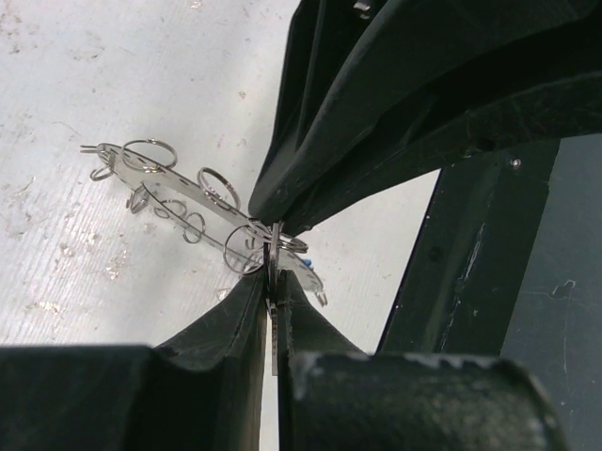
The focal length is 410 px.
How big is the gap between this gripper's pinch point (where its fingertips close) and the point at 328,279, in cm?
19.6

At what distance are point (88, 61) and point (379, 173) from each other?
0.247m

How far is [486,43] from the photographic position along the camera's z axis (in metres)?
0.079

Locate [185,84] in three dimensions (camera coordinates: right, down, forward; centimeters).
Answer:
(-8.6, -10.5, 30.0)

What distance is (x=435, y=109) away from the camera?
0.109 m

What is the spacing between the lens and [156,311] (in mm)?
290

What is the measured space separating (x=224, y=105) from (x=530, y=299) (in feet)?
1.181

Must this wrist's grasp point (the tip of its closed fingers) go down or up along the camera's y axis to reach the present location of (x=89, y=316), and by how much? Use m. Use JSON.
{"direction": "down", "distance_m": 0.044}

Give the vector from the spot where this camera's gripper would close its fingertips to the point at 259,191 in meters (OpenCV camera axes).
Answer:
(-0.005, -0.031, 0.002)

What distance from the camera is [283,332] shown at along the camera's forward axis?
0.284 feet

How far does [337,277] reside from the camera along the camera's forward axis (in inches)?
13.56

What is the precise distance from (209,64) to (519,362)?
40.8 cm

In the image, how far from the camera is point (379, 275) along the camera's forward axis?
14.18 inches

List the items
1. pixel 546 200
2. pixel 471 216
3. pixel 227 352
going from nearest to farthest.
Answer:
pixel 227 352 → pixel 471 216 → pixel 546 200

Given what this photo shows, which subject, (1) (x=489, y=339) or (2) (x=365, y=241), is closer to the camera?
(2) (x=365, y=241)

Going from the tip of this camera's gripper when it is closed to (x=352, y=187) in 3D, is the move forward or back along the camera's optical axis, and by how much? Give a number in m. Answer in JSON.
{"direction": "back", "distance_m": 0.018}

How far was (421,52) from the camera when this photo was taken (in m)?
0.086

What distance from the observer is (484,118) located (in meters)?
0.100

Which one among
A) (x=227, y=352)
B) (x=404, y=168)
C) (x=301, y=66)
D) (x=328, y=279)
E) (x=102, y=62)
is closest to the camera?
(x=227, y=352)

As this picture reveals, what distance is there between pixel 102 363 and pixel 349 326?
330mm

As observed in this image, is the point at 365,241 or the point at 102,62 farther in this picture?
the point at 365,241

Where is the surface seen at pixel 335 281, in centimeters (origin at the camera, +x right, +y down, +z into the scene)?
(2.8, 4.7, 34.4)

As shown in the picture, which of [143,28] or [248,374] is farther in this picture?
[143,28]

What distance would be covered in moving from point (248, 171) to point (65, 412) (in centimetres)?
29.4

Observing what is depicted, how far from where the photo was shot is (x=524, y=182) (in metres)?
0.423

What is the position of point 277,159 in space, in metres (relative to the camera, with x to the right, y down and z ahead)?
(-0.009, -0.024, 0.146)

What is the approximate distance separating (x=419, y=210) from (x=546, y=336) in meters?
0.209
